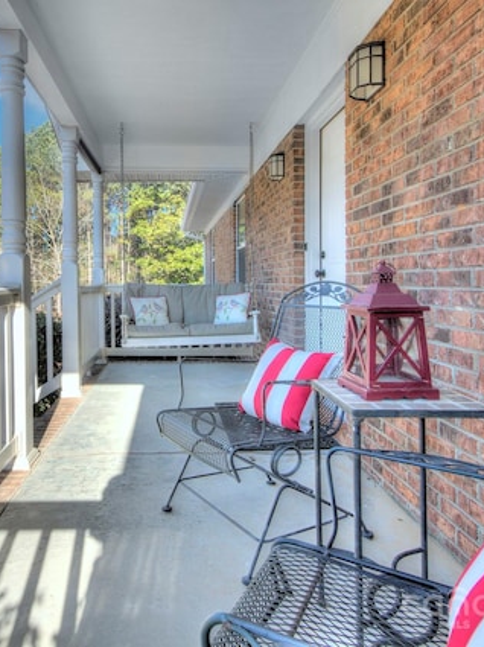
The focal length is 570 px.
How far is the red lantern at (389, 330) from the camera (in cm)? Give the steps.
Edge pixels: (384, 260), (384, 400)
True size ≈ 38.6 cm
Size in the image = 400 - 260 = 140 px
Depth = focal length * true size / size in the image = 570 * 38.6 / 140 = 157.2 cm
